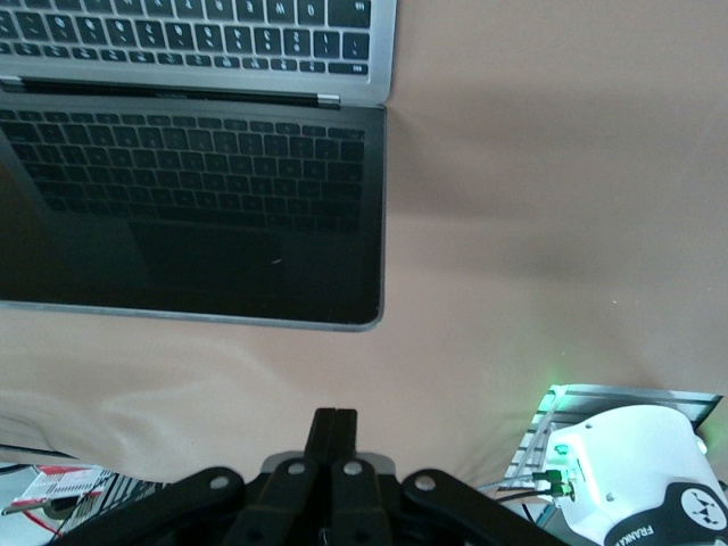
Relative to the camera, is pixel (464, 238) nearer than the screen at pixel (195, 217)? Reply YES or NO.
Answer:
NO
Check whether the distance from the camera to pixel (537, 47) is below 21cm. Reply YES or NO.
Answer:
NO
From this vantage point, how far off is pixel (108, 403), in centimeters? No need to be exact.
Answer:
53cm
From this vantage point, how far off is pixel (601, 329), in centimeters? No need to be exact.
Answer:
43cm
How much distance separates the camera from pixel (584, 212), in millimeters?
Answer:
356mm
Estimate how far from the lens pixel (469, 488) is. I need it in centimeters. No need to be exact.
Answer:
11cm
